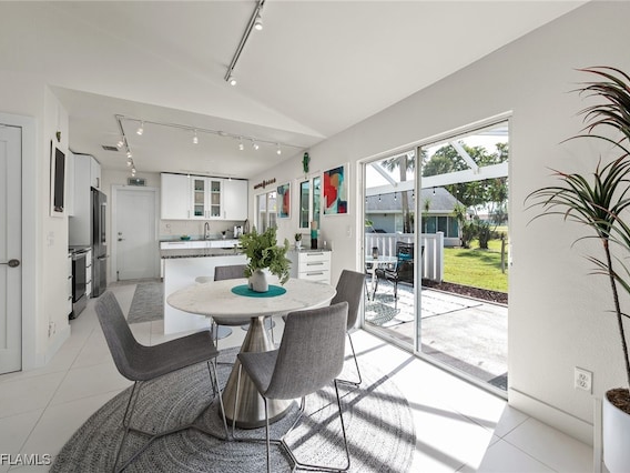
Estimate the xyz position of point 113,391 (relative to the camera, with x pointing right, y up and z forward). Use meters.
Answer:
(-1.48, -1.14, 2.26)

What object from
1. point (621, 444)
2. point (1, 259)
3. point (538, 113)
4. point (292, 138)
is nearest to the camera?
point (621, 444)

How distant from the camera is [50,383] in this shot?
2382mm

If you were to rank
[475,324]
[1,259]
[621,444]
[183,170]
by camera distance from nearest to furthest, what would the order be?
[621,444] → [1,259] → [475,324] → [183,170]

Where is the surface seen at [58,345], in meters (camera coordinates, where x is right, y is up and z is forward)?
(-2.51, -1.07, 3.03)

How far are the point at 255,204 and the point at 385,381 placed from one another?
5489mm

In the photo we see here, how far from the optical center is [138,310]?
4433 mm

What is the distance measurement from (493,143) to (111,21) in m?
3.32

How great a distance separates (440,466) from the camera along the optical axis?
4.89 feet

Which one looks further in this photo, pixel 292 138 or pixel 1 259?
pixel 292 138

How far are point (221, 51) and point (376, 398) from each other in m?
3.16

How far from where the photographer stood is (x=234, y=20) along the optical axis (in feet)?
7.60

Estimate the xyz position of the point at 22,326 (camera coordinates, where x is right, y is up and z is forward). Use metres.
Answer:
(-2.44, -0.76, 2.61)

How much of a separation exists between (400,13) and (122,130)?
11.6 feet

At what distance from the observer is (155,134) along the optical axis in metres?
4.04

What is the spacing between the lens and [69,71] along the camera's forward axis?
2.69m

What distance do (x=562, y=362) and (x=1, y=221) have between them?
4.25m

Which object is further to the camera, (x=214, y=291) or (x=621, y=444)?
(x=214, y=291)

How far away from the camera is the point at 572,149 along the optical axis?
1657 mm

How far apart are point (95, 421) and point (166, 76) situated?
295cm

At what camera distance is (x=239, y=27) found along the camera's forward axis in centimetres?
238

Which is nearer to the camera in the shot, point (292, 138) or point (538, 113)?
point (538, 113)

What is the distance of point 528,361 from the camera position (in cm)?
191
